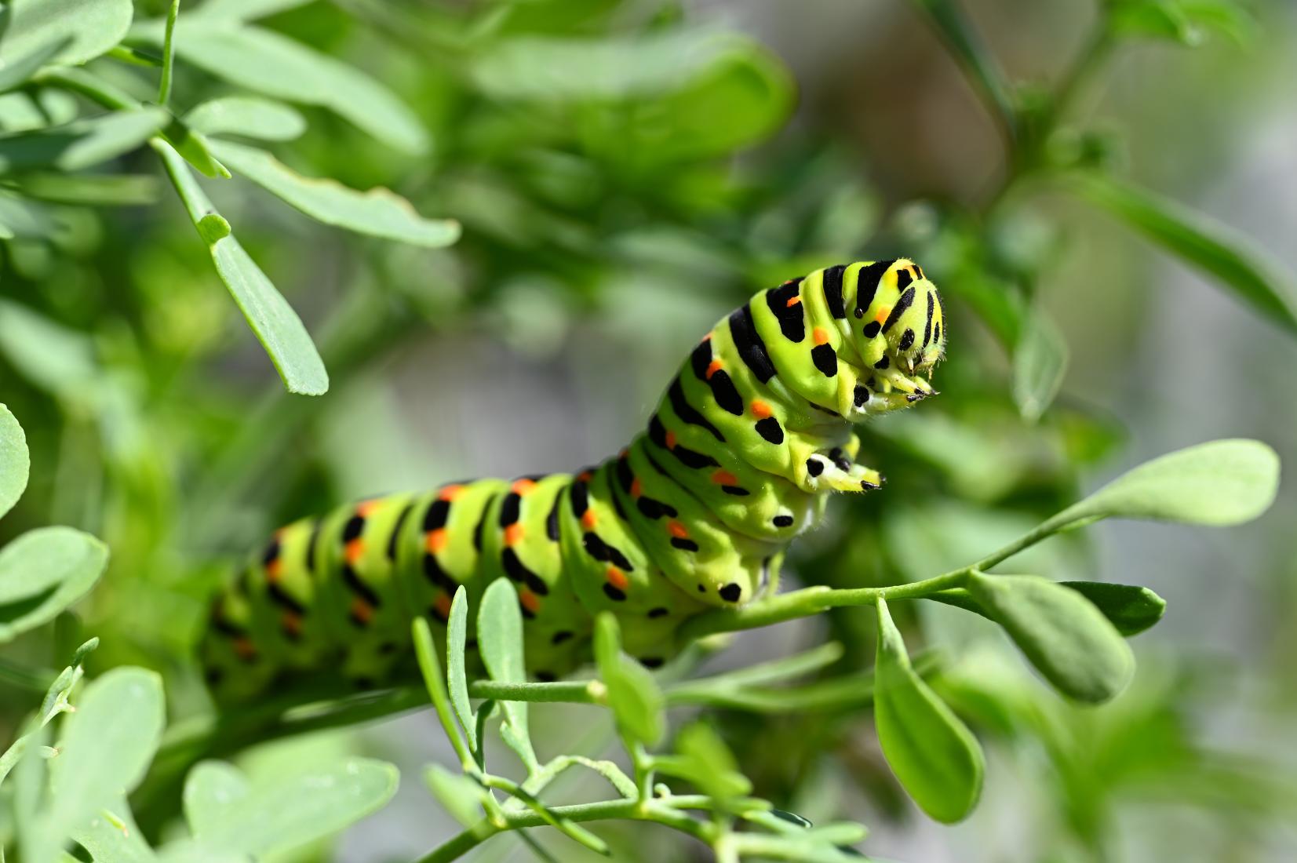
The width across the thin green stem near (812,604) works out to 0.1 centimeters.
Weighing the green leaf near (293,75) against the small oval leaf near (923,733) for camera distance, the nearer is the small oval leaf.
The thin green stem near (812,604) is at a depth of 9.0 centimeters.
